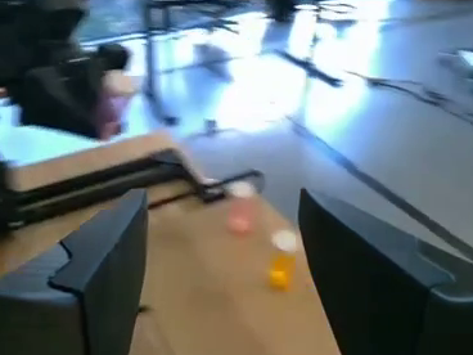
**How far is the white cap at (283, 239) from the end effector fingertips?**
12 in

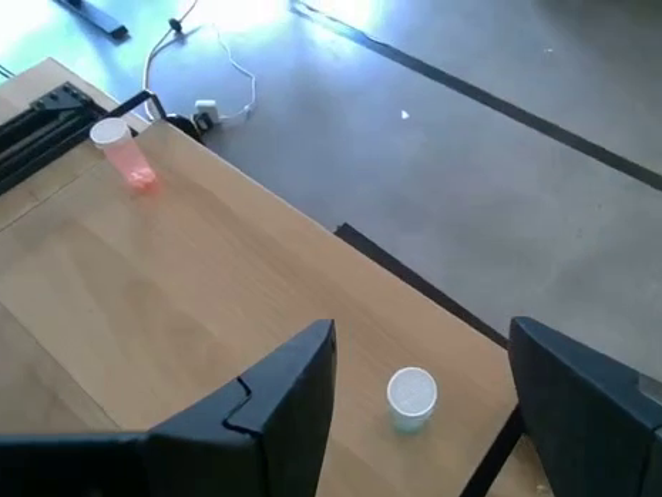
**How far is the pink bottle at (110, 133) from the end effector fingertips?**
13 in

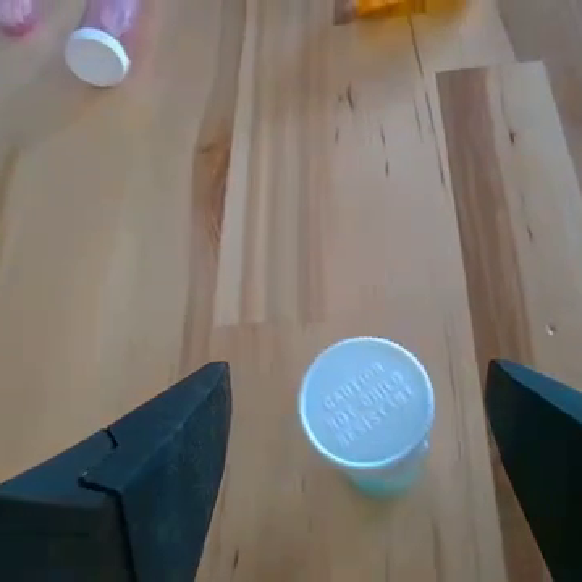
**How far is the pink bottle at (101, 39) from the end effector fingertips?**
8 in

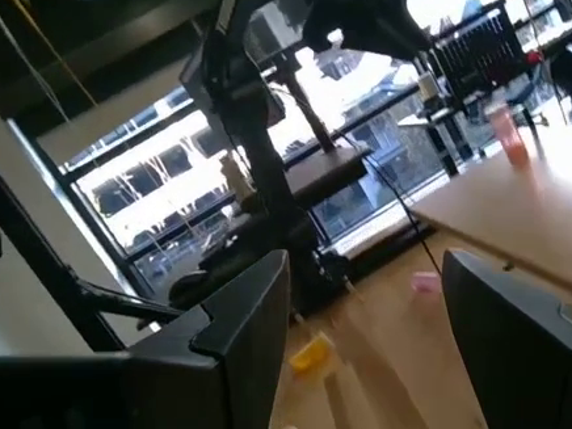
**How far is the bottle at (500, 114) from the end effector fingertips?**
17 in

